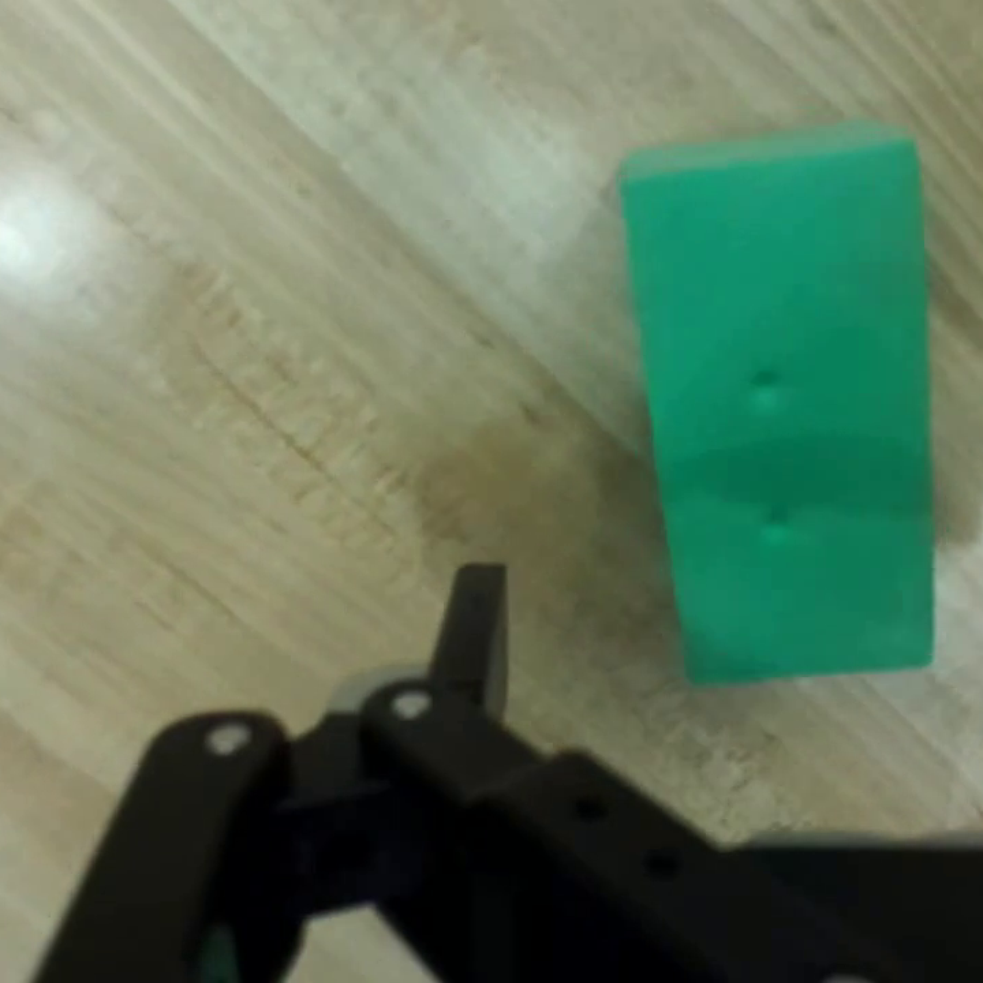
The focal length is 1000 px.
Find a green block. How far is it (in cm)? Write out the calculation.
Position in the image: (776, 223)
Edge pixels: (652, 423), (927, 389)
Span in pixels = sqrt((927 - 652)^2 + (423 - 389)^2) = 277 px
True span ≈ 3.7 cm
Depth = focal length * true span / span in pixels = 1000 * 3.7 / 277 = 13.4 cm
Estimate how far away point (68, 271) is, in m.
0.169
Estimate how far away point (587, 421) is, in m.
0.176
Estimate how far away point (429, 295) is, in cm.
16.8
